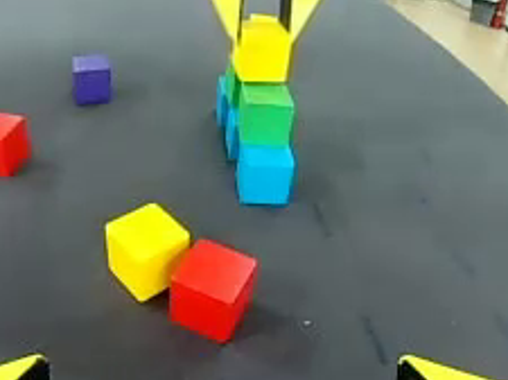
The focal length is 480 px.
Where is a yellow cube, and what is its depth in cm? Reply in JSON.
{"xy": [147, 240], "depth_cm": 21.6}
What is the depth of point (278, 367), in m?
0.206
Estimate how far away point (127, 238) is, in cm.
21.6
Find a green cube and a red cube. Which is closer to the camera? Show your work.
Green cube: at (267, 109), depth ~ 27.6 cm
Red cube: at (213, 281), depth ~ 20.3 cm
Comparison: 20.3 < 27.6
Closer to the camera: red cube
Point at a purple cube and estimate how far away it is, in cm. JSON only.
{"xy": [86, 66], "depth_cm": 35.8}
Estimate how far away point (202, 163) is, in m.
0.324
